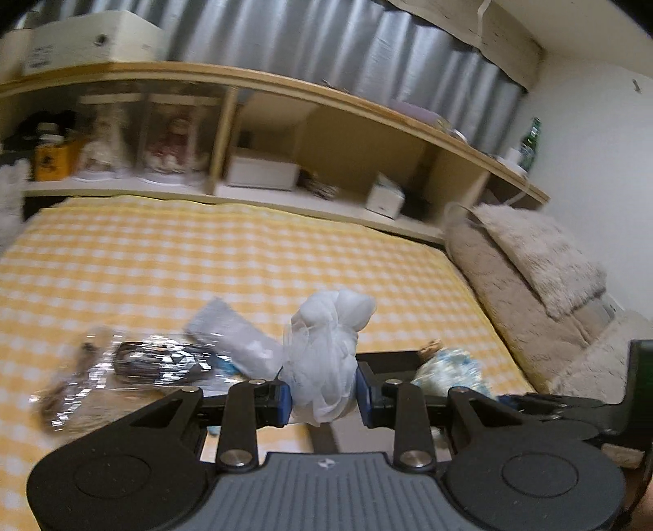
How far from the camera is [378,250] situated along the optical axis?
0.699 metres

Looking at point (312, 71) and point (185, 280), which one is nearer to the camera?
point (185, 280)

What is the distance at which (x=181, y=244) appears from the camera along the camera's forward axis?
0.495 metres

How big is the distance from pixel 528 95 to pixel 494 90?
179mm

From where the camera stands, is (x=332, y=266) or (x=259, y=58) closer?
(x=332, y=266)

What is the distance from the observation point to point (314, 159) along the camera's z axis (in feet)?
2.815

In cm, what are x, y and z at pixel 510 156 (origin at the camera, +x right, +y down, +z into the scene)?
(62.5, -47.9, 81.1)

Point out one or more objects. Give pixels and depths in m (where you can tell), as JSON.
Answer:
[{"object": "grey packet", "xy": [235, 341], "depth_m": 0.369}, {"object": "clear shiny bag", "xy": [135, 368]}, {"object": "white mesh bath puff", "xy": [327, 360]}, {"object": "pouch", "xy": [447, 374]}]

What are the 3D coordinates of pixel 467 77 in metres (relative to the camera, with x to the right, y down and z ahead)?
(0.510, -0.795, 0.795)

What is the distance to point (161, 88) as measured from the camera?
0.485 meters

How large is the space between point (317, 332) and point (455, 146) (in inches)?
29.21

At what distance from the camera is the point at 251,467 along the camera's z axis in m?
0.057

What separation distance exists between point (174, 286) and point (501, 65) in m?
1.293

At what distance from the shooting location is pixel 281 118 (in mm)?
672

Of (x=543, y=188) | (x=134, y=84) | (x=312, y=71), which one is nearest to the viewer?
(x=134, y=84)

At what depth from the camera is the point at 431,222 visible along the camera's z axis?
3.031 ft

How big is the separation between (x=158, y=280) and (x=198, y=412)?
1.307 feet

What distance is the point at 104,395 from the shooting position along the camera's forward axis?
0.242 meters
